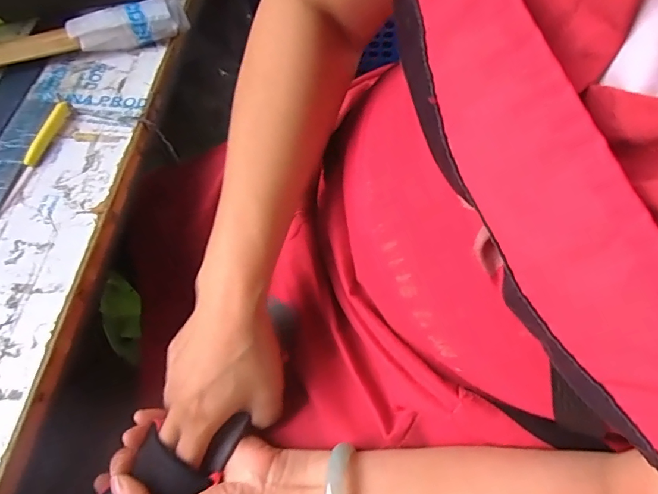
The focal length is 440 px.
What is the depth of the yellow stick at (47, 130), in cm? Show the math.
Opposite edges: (68, 103), (27, 167)
Actual span ≈ 7.1 cm
Span in the image = √((68 − 27)² + (167 − 103)²) = 76 px
Distance = focal length × actual span / span in the image = 440 × 7.1 / 76 = 41.1 cm
